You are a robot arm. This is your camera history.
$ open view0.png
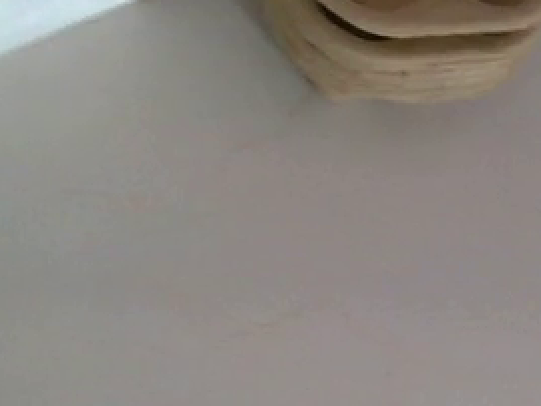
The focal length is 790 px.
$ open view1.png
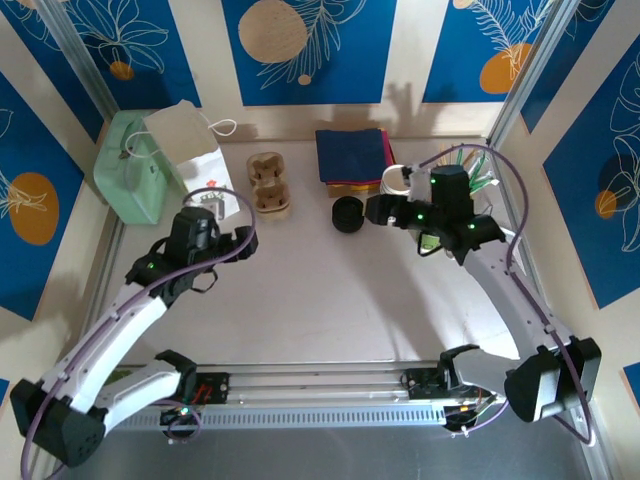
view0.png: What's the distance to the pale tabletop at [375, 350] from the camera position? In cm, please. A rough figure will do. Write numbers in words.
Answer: Thirty centimetres
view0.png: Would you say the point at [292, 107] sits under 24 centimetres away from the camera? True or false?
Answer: False
